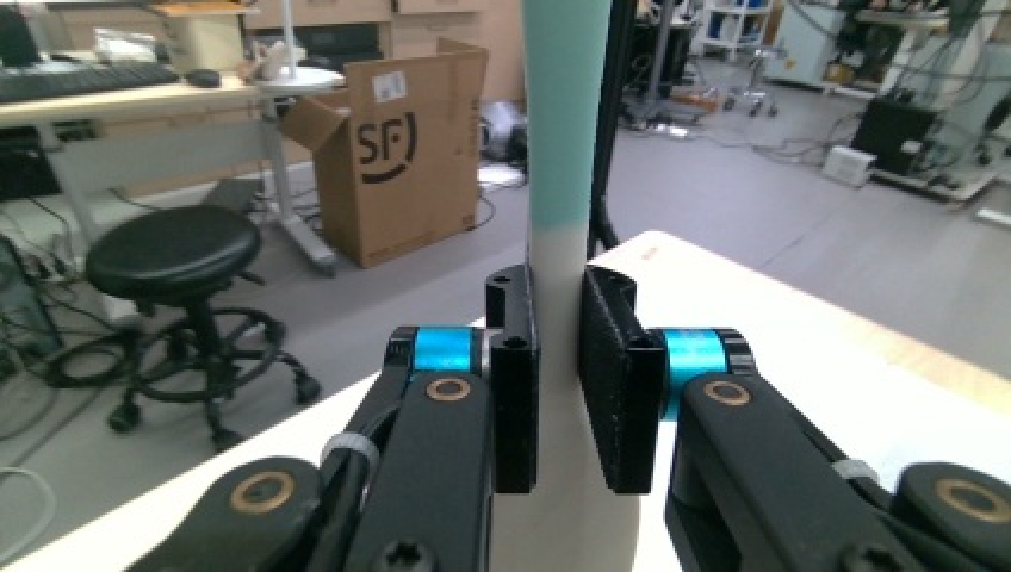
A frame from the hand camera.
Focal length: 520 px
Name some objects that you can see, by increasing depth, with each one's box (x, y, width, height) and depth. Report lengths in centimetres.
white desk: [10, 234, 1001, 338], 48.4 cm
black round stool: [86, 205, 234, 245], 99.0 cm
black keyboard: [0, 62, 179, 43], 124.1 cm
black computer mouse: [184, 69, 38, 19], 127.6 cm
small white box: [162, 14, 81, 60], 134.2 cm
white desk: [0, 74, 336, 198], 151.4 cm
cardboard box: [281, 41, 208, 226], 168.5 cm
black computer case: [851, 98, 88, 78], 266.3 cm
small white box: [823, 145, 52, 41], 279.4 cm

